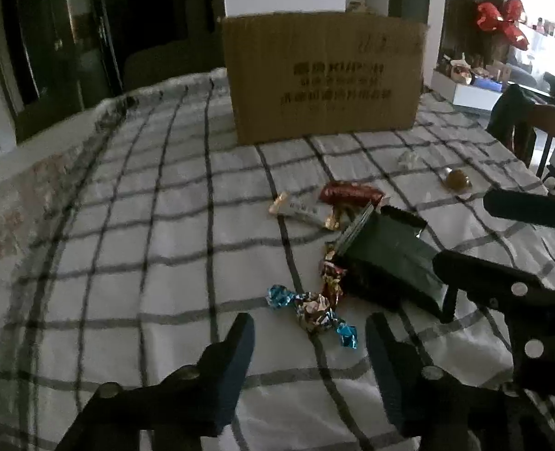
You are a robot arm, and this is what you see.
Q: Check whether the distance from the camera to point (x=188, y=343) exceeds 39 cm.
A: no
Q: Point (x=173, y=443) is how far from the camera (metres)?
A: approx. 0.049 m
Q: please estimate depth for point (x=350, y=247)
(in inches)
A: approx. 6.8 in
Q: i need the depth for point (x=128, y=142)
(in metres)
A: approx. 0.395 m
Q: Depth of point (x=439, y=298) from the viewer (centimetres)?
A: approx. 15.5 cm
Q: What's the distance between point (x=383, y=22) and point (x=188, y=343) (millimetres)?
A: approx. 341 mm
